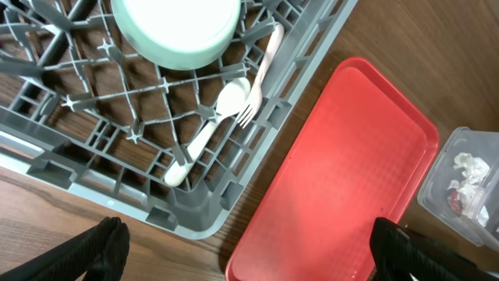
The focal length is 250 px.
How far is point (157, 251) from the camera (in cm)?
34.1
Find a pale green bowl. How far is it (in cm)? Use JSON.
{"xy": [175, 23], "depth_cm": 20.5}
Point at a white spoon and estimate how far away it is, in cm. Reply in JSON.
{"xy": [207, 128], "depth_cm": 31.1}
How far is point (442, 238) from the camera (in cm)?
56.9
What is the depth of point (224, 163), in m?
0.319
